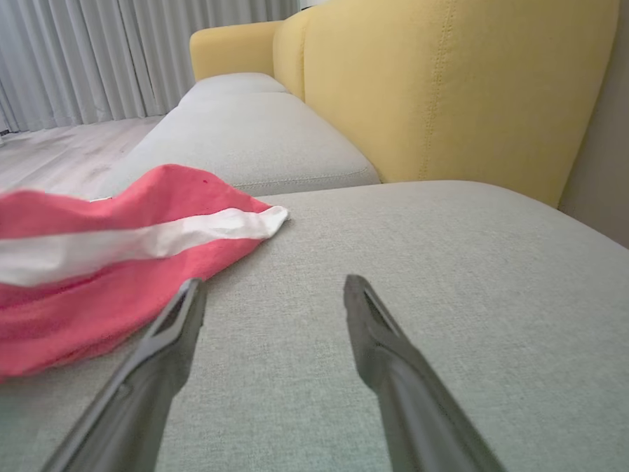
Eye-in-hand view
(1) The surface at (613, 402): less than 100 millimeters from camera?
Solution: nope
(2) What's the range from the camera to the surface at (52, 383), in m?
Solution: 0.184 meters, roughly.
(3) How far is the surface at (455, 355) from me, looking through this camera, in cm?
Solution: It's roughly 21.9 centimeters from the lens.
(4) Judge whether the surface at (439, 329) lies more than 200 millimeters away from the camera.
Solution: yep
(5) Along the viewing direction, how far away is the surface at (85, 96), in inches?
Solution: Depth: 124.0 inches.
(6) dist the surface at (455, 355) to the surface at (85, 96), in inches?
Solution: Estimated: 157.0 inches.
